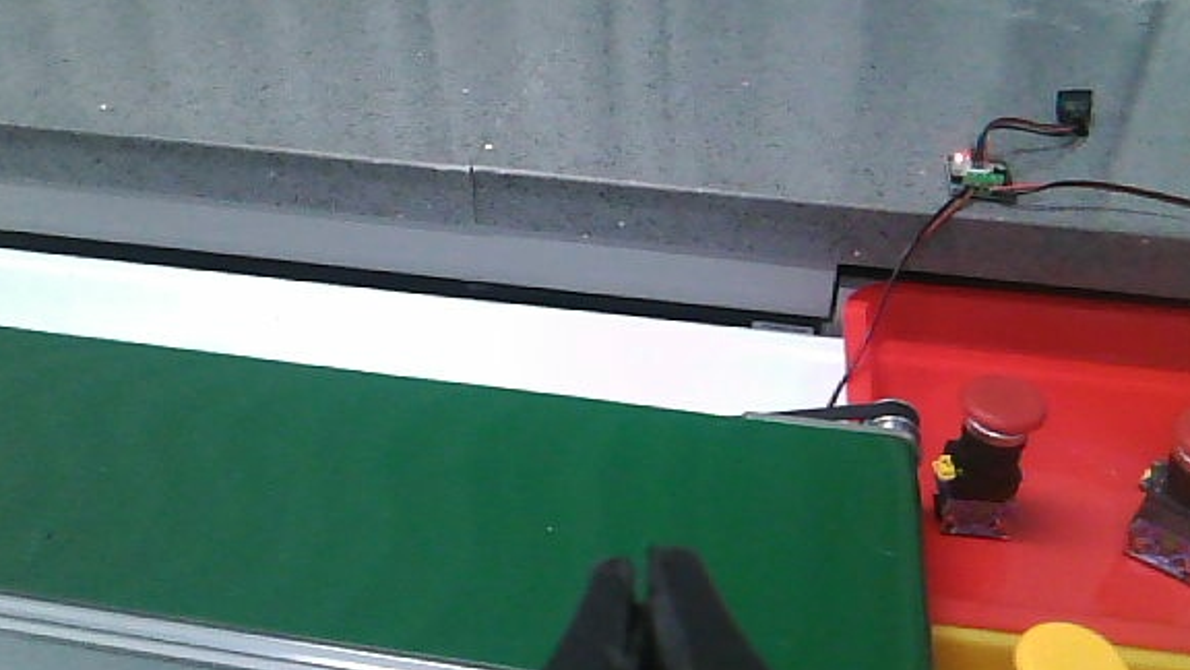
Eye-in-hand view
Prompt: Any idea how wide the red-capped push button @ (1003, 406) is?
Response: 3.4 centimeters

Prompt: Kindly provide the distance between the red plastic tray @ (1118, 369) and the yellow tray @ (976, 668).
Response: 26.2 centimeters

